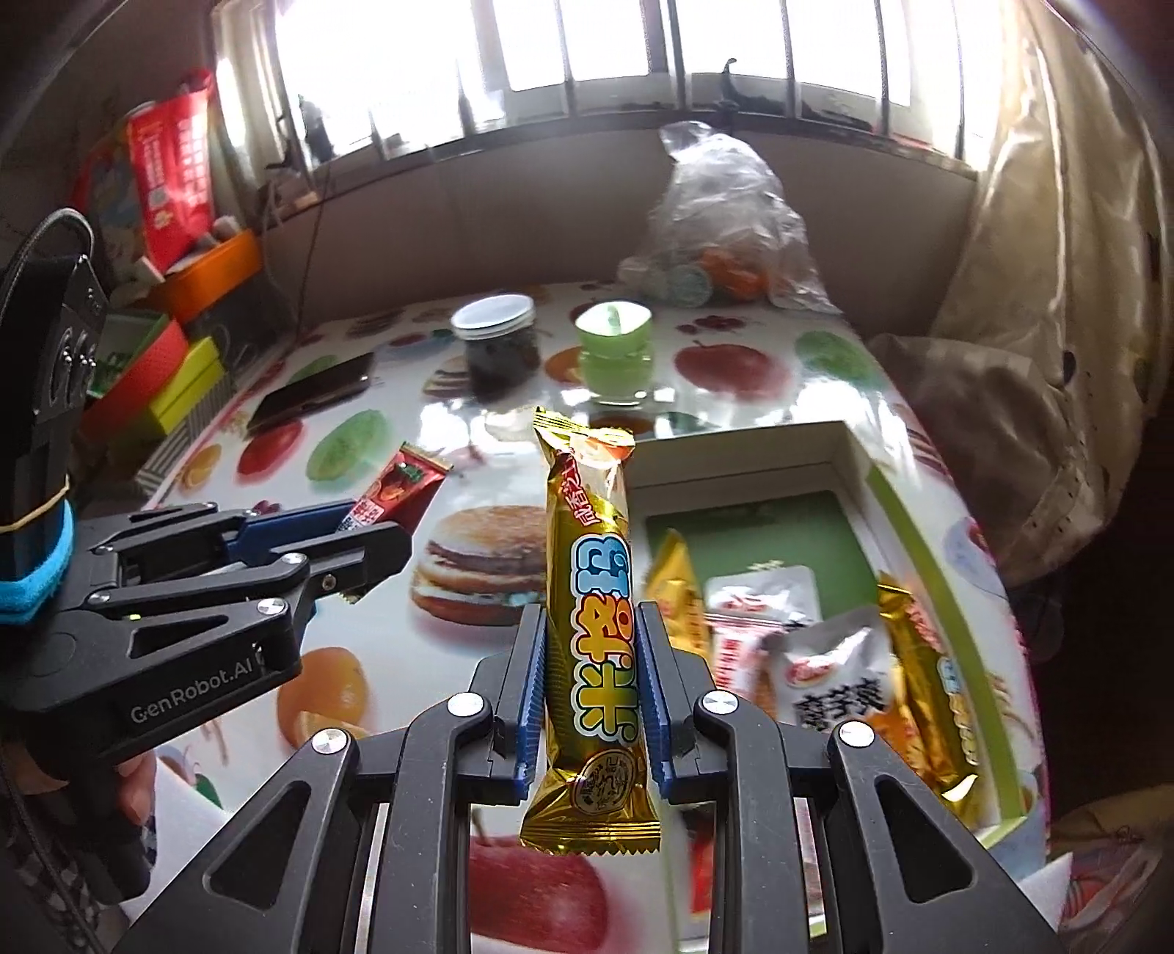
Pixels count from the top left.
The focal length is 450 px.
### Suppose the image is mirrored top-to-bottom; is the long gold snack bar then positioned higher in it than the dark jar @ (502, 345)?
yes

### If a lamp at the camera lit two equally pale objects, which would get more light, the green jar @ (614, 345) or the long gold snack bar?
the long gold snack bar

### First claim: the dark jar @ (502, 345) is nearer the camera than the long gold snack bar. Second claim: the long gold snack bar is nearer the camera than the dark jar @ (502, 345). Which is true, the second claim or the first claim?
the second claim

